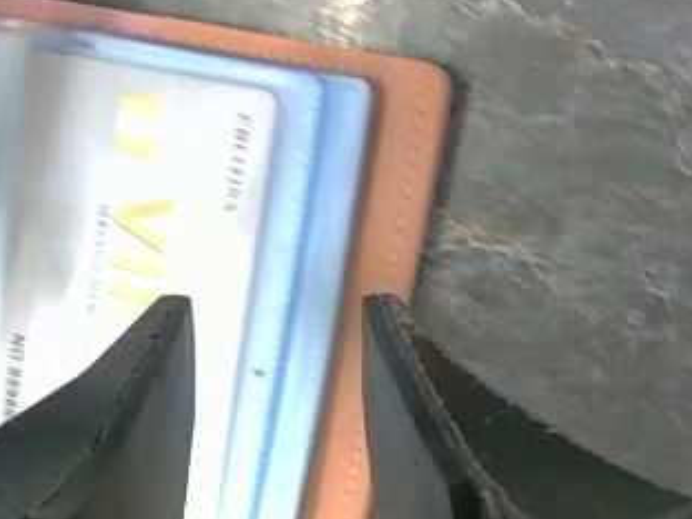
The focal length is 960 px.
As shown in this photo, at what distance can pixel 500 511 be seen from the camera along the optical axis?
0.225 ft

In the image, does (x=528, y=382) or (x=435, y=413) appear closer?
(x=435, y=413)

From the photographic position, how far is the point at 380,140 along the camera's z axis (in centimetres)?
17.1

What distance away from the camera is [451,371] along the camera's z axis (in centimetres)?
11.0

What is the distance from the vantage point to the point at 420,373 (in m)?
0.11

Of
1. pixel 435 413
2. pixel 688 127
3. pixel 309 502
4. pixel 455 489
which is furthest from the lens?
pixel 309 502

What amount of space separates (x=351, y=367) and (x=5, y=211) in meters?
0.08

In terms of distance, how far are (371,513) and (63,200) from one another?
0.09 meters

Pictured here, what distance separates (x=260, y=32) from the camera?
0.584 feet

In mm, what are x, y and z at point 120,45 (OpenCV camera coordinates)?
(-43, -41, 179)

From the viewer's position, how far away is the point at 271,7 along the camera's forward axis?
0.18 metres

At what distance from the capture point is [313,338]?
17.5 centimetres

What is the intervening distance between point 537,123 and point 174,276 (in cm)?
7.2

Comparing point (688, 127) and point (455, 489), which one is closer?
point (455, 489)

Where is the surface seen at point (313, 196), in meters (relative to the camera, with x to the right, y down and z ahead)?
(-0.006, -0.011, 0.170)

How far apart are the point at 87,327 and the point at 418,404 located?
10.8cm

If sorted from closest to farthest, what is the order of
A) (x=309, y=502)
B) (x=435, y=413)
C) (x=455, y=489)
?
(x=455, y=489), (x=435, y=413), (x=309, y=502)

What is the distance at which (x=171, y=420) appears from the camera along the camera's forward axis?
0.368 ft

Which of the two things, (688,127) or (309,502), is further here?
(309,502)

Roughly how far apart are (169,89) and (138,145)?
0.01 meters

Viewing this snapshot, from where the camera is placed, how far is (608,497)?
0.07m

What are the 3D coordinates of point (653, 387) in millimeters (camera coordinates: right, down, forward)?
(51, 21, 166)

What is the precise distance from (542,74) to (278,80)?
0.150 ft
